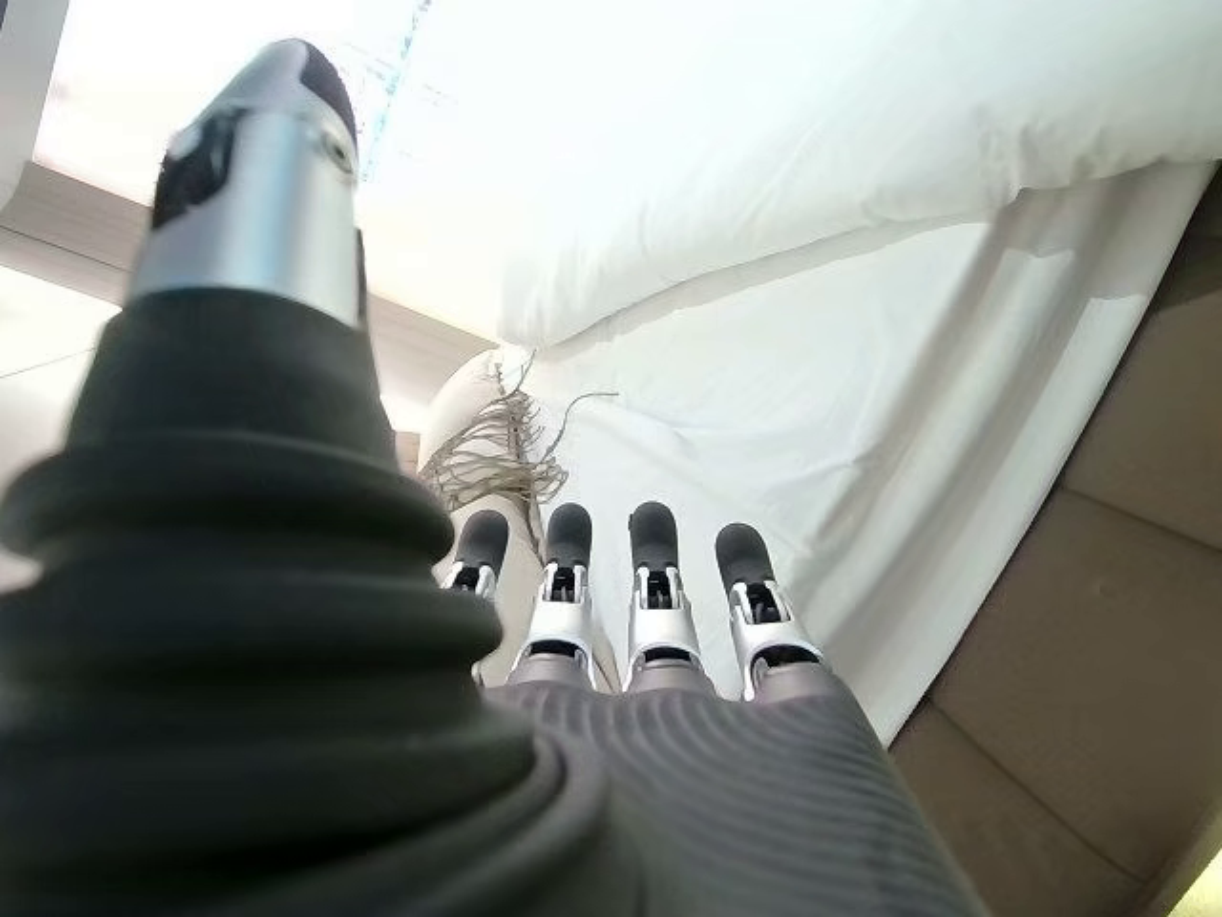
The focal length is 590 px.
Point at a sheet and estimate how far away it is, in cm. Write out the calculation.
Position in the image: (875, 396)
Opposite edges: (856, 234), (970, 617)
Apparent size = √((970 - 856)² + (617 - 234)²) = 400 px
True size ≈ 32.8 cm
Distance = focal length · true size / apparent size = 590 · 32.8 / 400 = 48.4 cm
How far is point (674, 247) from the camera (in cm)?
68.9
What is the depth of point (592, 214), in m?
0.90
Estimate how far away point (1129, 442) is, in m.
0.45
